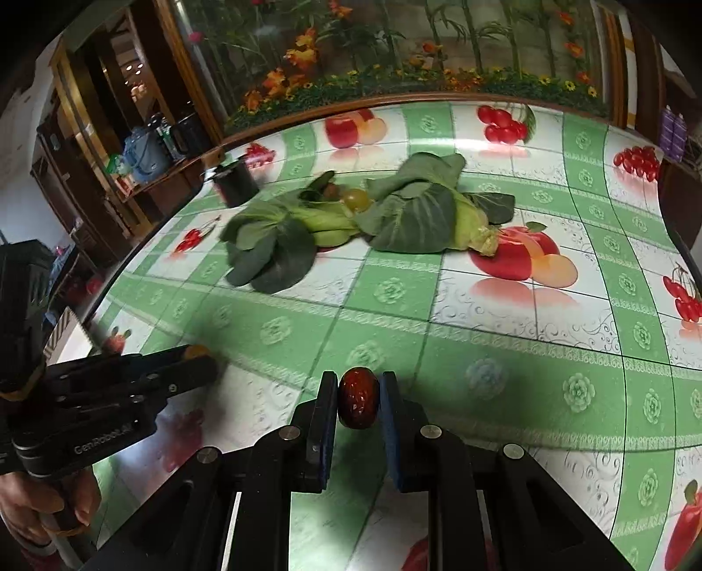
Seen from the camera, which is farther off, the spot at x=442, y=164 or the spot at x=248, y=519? The spot at x=442, y=164, it's more distant.
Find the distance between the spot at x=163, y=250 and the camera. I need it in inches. Its depth is about 13.2 in.
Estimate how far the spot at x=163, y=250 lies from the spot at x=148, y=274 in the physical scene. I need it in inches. Just about 2.0 in.
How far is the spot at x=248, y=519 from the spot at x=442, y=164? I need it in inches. Straight line: 9.7 in.
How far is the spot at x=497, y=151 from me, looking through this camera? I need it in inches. That's 9.4 in.
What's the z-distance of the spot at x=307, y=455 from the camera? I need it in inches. I'd say 2.8 in.
